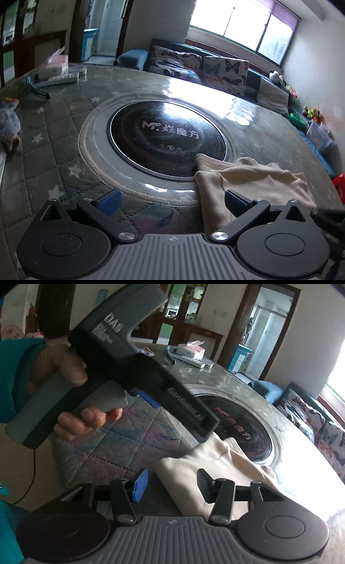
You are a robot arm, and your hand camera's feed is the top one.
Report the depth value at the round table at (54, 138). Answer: It's roughly 20.3 centimetres from the lens.
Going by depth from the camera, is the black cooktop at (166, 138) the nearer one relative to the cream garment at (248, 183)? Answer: no
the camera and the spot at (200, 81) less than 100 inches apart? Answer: yes
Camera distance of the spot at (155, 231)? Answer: Maybe 15.5 centimetres.
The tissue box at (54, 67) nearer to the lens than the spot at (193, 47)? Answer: yes
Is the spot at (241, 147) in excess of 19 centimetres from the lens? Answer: yes
